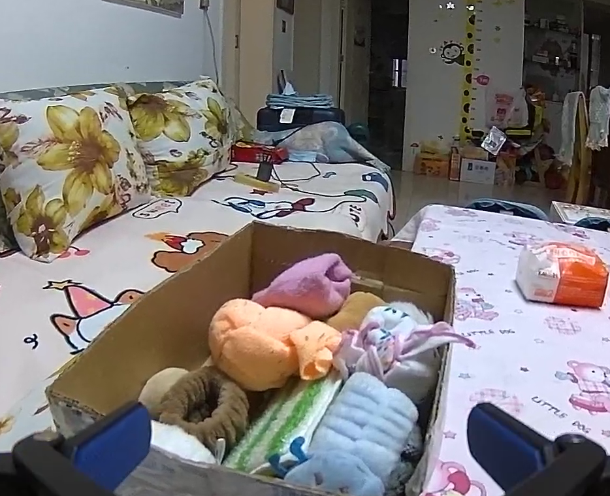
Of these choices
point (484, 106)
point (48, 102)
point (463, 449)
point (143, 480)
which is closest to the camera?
point (143, 480)

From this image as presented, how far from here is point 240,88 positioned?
2.92 metres

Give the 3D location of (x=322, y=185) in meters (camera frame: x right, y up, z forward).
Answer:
(0.057, 0.207, 1.629)

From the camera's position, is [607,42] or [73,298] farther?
[607,42]

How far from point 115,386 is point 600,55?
5.17 meters

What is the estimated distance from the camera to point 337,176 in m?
1.74

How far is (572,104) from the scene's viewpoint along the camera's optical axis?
2.38 meters

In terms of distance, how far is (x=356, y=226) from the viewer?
1279 mm

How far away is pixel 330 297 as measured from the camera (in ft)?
1.14

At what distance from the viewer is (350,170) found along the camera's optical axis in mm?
1820

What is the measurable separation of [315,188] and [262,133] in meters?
0.55

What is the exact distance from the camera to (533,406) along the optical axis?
0.37m

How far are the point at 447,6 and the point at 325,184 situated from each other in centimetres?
292.5

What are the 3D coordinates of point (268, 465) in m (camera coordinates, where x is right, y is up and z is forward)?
(-0.018, -0.108, 0.227)

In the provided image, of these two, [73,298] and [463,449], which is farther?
[73,298]

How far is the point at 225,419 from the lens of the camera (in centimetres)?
27.9

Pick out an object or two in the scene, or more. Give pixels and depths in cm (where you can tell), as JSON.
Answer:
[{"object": "purple roll", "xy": [307, 282], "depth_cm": 33.2}, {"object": "sofa", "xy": [157, 240], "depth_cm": 101.2}, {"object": "brown ring", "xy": [200, 403]}, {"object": "green striped cloth", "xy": [288, 416], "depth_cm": 26.2}, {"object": "orange-white packet", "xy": [561, 276], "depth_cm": 56.4}, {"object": "cardboard box", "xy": [385, 266], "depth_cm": 42.9}]

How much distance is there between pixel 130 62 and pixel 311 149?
0.78 m
